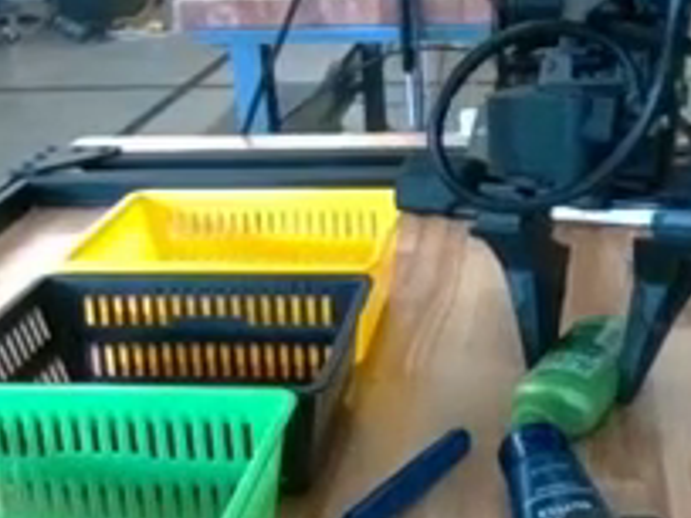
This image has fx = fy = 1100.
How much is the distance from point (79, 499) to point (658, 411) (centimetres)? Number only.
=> 24.2
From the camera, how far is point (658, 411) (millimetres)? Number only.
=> 469
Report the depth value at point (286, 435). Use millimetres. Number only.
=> 411
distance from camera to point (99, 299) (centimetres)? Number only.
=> 52.9
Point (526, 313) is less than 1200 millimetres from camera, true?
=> yes
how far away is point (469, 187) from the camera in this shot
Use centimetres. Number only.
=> 45.9
